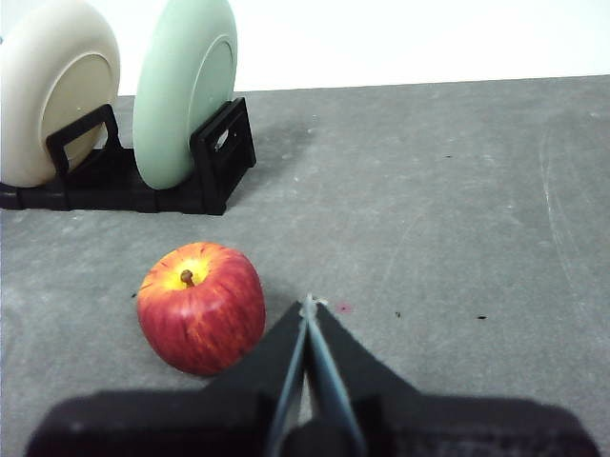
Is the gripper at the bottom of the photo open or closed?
The gripper is closed, with its fingertips together.

Give me the depth of the spot at (x=591, y=368).
0.239 meters

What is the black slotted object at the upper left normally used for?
Holding dishes upright

When you look at this photo, can you tell me which of the two, the spot at (x=109, y=72) or the apple at (x=202, y=307), is positioned farther away from the camera that took it?
the spot at (x=109, y=72)

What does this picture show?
A robot gripper points over a grey surface with a red and yellow apple on it, and a black rack holding a cream dish and a pale green dish stands behind.

The yellow plate at (x=52, y=90) to the apple at (x=202, y=307), how far?
0.289 meters

